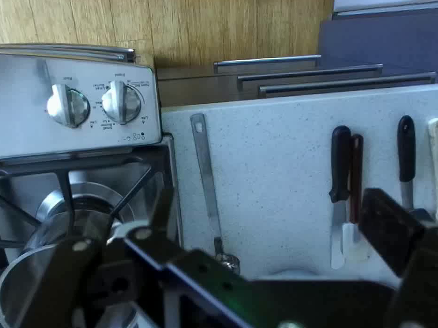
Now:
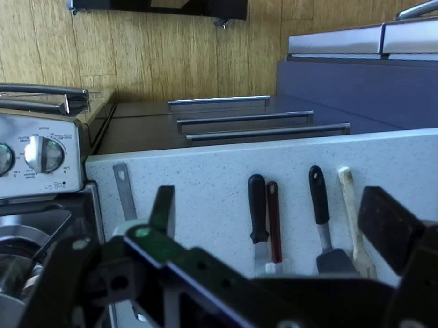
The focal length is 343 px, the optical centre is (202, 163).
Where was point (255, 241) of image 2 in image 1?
[335, 199]
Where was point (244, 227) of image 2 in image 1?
[323, 185]
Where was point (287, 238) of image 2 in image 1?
hidden
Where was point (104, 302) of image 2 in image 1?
on the gripper
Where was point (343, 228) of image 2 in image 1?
[427, 186]
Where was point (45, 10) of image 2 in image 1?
out of view
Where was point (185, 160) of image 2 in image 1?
[266, 110]
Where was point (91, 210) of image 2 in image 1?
[168, 165]
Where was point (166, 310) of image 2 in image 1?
on the gripper
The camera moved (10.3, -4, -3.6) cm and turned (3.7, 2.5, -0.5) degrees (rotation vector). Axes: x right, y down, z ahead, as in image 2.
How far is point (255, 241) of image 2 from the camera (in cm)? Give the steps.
In image 1: (335, 199)
Lens distortion: small
Corrected for the turn = (335, 199) rotated by (-3.7, -2.5, 0.5) degrees = (319, 222)
Shift in x = 319 - 255 = 64 px
Pixels from centre = 319 - 202 = 117 px
Depth = (focal length · move right - pixels from centre · move ahead) / shift = (343 · 10.3 - 117 · (-3.6)) / 64 = (3532.9 - (-421.2)) / 64 = 3954.1 / 64 = 61.8 cm
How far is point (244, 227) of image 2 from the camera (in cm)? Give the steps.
In image 1: (323, 185)
Lens distortion: small
Corrected for the turn = (323, 185) rotated by (-3.7, -2.5, 0.5) degrees = (307, 208)
Shift in x = 307 - 244 = 63 px
Pixels from centre = 307 - 202 = 105 px
Depth = (focal length · move right - pixels from centre · move ahead) / shift = (343 · 10.3 - 105 · (-3.6)) / 63 = (3532.9 - (-378)) / 63 = 3910.9 / 63 = 62.1 cm
